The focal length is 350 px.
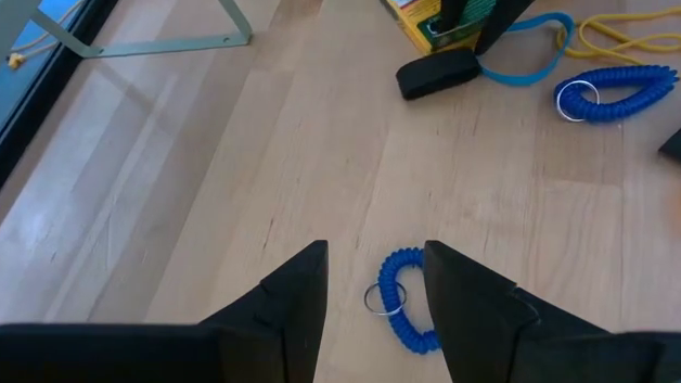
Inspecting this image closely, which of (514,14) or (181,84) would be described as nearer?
(514,14)

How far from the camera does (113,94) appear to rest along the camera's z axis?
1.194ft

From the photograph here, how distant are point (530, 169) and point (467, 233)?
5.6cm

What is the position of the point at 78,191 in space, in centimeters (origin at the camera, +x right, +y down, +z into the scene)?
(-24.1, 0.0, 32.1)

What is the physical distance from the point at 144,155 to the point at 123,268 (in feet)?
0.33

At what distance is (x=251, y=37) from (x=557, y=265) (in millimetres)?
315

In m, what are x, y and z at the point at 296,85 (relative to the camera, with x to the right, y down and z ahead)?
(-0.037, -0.089, 0.296)

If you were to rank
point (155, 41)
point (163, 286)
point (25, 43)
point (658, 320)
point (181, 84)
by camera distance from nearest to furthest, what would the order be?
point (658, 320) → point (163, 286) → point (181, 84) → point (155, 41) → point (25, 43)

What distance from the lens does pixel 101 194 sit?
310mm

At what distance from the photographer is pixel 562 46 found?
23.5 cm

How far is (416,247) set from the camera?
0.21 metres

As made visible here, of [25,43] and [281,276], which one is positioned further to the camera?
[25,43]

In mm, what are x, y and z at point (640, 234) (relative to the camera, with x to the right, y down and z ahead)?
(159, 23, 183)

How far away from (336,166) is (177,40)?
24.9 centimetres

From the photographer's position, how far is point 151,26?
39.5 centimetres

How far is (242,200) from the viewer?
0.27 metres

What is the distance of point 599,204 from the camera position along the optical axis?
19.4 centimetres

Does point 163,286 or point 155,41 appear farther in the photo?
point 155,41

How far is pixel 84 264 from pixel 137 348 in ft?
1.03

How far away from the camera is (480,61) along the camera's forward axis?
25.3 centimetres

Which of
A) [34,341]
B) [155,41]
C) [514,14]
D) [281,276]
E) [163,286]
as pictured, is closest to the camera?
[34,341]

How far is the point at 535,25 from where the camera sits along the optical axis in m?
0.25

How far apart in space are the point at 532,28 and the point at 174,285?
31.9cm
